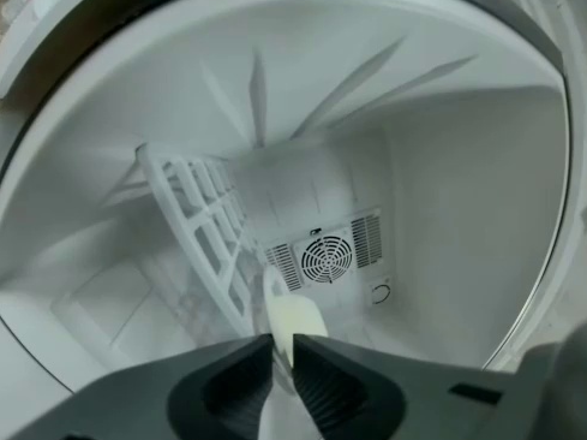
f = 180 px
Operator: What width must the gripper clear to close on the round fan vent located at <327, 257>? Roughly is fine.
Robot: 0.08 m
